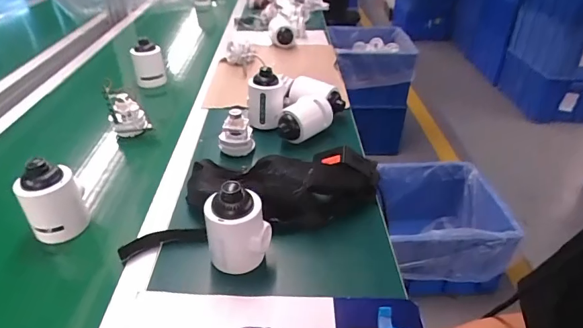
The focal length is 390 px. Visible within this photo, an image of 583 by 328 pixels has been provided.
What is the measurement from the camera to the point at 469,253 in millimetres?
1242

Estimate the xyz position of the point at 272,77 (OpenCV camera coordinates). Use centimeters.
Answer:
(-4.0, -17.8, 81.2)

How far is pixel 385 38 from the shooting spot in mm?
1660

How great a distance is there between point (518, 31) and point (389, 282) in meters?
1.949

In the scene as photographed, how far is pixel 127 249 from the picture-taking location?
0.573 m

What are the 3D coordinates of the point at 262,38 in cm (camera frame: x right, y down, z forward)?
(-9.0, -38.4, 120.4)

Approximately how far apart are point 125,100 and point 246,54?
0.402 metres

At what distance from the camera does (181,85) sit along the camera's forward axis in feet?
7.687

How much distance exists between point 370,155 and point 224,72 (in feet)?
3.615

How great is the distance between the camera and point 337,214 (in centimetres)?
63.5

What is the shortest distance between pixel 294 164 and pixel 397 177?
101.8 centimetres

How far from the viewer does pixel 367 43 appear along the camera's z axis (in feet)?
5.471

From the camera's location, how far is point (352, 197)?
25.60 inches

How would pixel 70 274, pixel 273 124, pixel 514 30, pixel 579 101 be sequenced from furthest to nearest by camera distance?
pixel 514 30 > pixel 579 101 > pixel 273 124 > pixel 70 274

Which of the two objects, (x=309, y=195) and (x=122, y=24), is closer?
(x=309, y=195)

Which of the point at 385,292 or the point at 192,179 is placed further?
the point at 192,179

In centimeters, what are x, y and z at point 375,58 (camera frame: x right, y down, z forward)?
(32.2, -40.1, 150.0)

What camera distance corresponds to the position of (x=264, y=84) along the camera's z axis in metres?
0.815

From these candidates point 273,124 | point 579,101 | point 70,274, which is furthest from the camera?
point 579,101

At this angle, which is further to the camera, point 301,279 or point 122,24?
point 122,24

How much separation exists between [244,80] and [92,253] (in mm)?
632

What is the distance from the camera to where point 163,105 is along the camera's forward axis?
108.7 cm

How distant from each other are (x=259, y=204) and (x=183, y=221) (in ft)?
0.710
